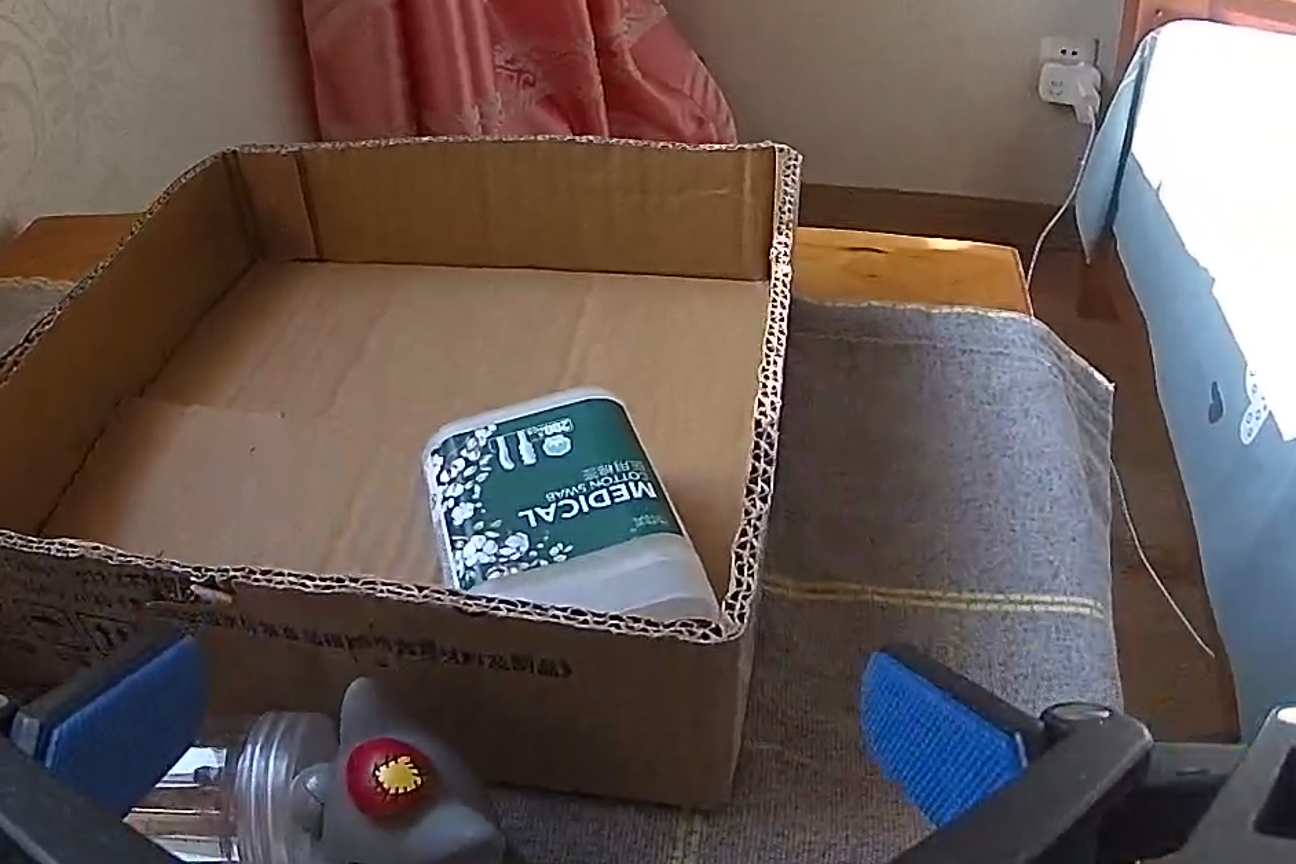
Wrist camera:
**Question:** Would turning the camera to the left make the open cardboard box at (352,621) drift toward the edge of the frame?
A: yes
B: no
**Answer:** B

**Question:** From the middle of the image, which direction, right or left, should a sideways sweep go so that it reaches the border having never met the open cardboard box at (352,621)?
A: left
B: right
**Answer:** B

